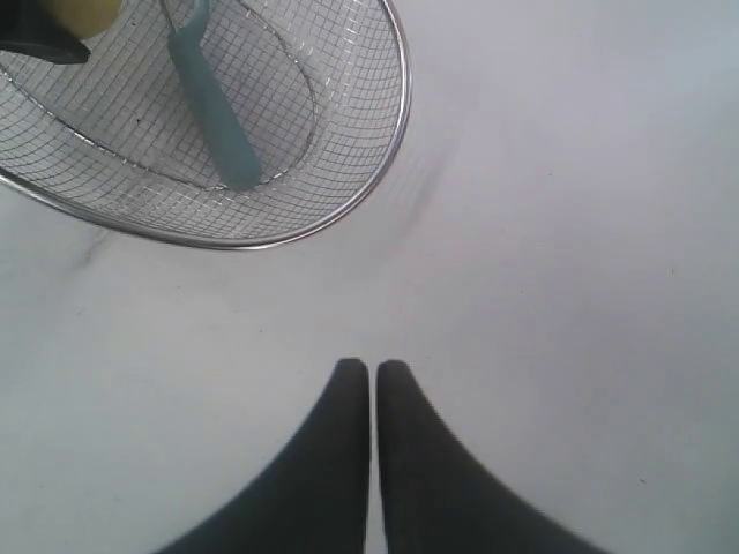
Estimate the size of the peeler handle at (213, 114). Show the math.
True size: about 10.4 cm
Edge pixels: (175, 30), (248, 188)
Size in the image = sqrt((248 - 175)^2 + (188 - 30)^2) = 174 px
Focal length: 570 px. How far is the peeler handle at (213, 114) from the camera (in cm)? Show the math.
Depth = focal length * true size / size in the image = 570 * 10.4 / 174 = 34.1 cm
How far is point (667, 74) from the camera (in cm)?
43.4
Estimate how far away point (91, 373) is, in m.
0.327
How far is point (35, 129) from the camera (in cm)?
33.4
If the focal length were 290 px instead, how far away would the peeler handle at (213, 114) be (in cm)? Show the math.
Depth = focal length * true size / size in the image = 290 * 10.4 / 174 = 17.3 cm
